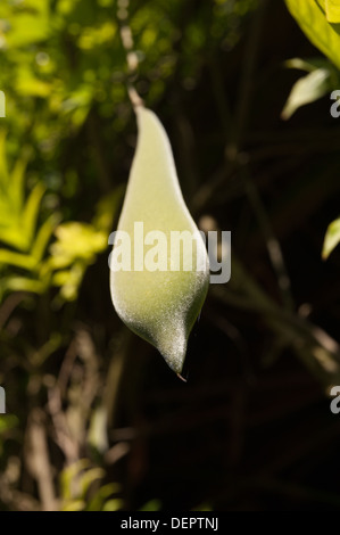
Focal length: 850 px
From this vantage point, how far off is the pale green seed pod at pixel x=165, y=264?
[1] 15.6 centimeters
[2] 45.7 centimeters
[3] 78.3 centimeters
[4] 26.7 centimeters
[4] 26.7 centimeters
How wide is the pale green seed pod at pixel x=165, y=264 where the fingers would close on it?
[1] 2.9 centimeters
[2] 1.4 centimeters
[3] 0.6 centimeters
[1] 2.9 centimeters
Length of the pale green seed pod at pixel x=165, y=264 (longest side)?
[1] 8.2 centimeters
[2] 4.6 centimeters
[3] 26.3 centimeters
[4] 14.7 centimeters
[1] 8.2 centimeters
